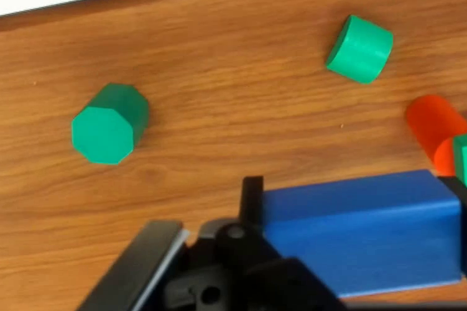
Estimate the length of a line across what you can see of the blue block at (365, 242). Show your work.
Real size ≈ 3.6 cm
Edges: (357, 179), (372, 293)
Size in pixels = √((372 - 357)² + (293 - 179)²) = 115 px
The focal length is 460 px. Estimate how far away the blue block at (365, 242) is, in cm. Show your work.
Depth = focal length × real size / size in pixels = 460 × 3.6 / 115 = 14.4 cm
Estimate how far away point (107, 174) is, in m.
0.336
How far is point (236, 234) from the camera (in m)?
0.119
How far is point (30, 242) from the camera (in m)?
0.365
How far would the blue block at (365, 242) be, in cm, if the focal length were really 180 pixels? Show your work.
Depth = focal length × real size / size in pixels = 180 × 3.6 / 115 = 5.6 cm
